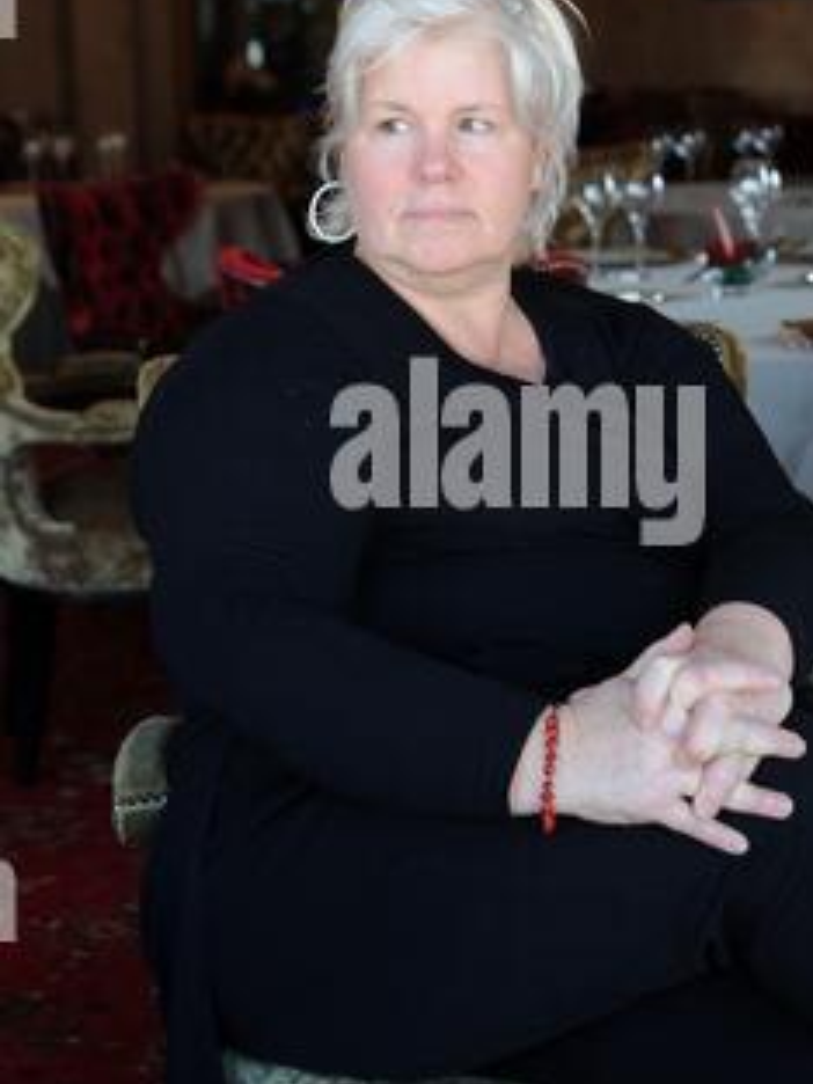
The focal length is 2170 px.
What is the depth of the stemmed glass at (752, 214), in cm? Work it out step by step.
Opposite edges: (760, 155), (744, 270)
True size ≈ 25.7 cm
Size in the image = √((760 - 744)² + (270 - 155)²) = 116 px
Distance from the camera = focal length · true size / size in the image = 2170 · 25.7 / 116 = 480.8 cm
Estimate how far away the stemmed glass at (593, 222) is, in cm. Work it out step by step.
Opposite edges: (596, 176), (581, 272)
True size ≈ 21.9 cm
Size in the image = √((596 - 581)² + (272 - 176)²) = 97 px
Distance from the camera = focal length · true size / size in the image = 2170 · 21.9 / 97 = 489.9 cm
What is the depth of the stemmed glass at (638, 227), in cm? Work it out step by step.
Opposite edges: (657, 172), (637, 280)
True size ≈ 24.6 cm
Size in the image = √((657 - 637)² + (280 - 172)²) = 110 px
Distance from the camera = focal length · true size / size in the image = 2170 · 24.6 / 110 = 485.3 cm
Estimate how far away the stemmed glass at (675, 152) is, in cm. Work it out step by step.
Opposite edges: (651, 149), (707, 149)
True size ≈ 16.6 cm
Size in the image = 707 - 651 = 56 px
Distance from the camera = focal length · true size / size in the image = 2170 · 16.6 / 56 = 643.2 cm
